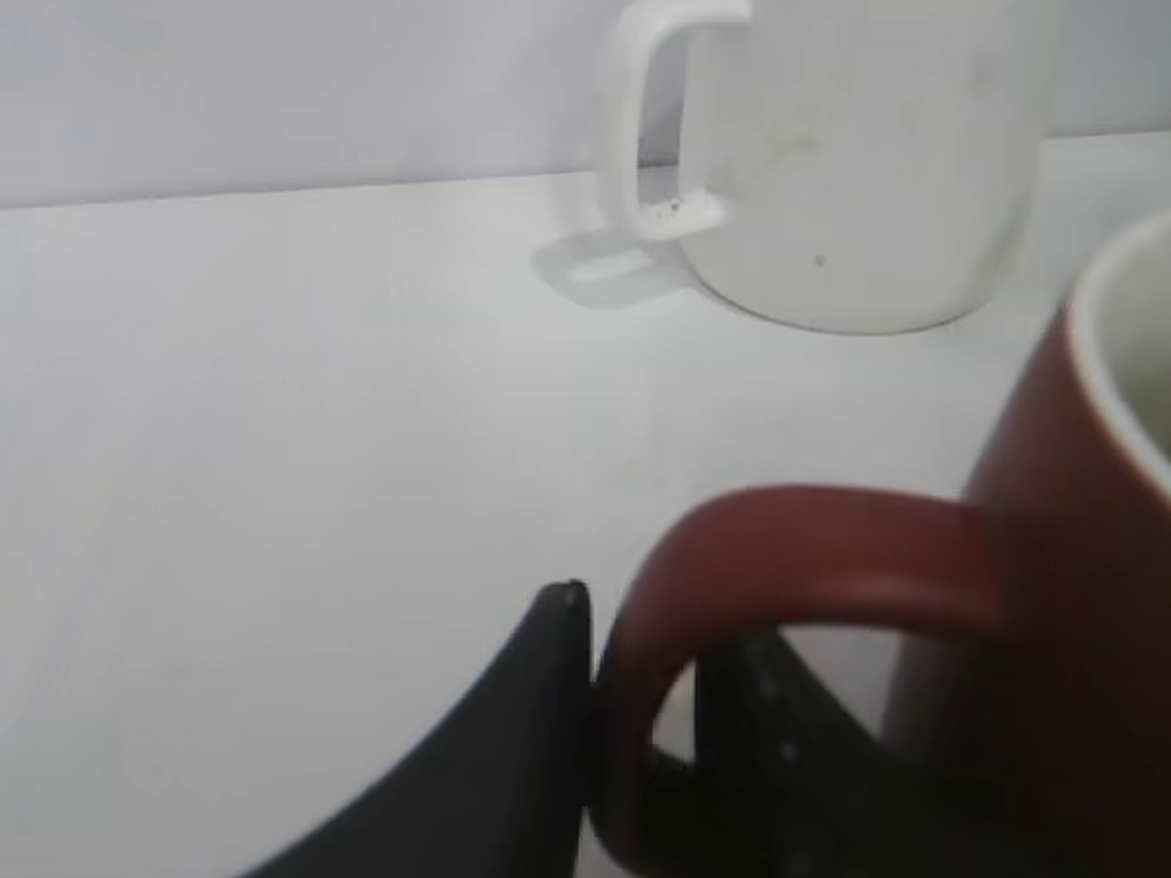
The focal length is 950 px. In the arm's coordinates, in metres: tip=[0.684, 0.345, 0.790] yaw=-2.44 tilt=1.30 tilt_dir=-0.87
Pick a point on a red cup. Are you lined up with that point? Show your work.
Red cup: at (1107, 610)
Where the gripper would land if lowered vertically: (637, 788)
Error right in the picture: about 0.035 m
Error up in the picture: about -0.024 m (measured parallel to the ground, though from here the point appears above the landing spot)
Picture right, in the arm's axes = (cos(yaw), sin(yaw)) = (cos(-2.44), sin(-2.44)) = (-0.764, -0.645)
Picture up, in the arm's axes = (-sin(yaw), cos(yaw)) = (0.645, -0.764)
Move = error right * picture right + error up * picture up = 0.035 * (-0.764, -0.645) + (-0.024) * (0.645, -0.764) = (-0.042, -0.004) m
New position = tip + move = (0.684, 0.345) + (-0.042, -0.004) = (0.642, 0.341) m
Length of the move = sqrt((-0.042)^2 + (-0.004)^2) = 0.042 m
Lined up (within 0.02 m)? 0.042 >= 0.02, so no
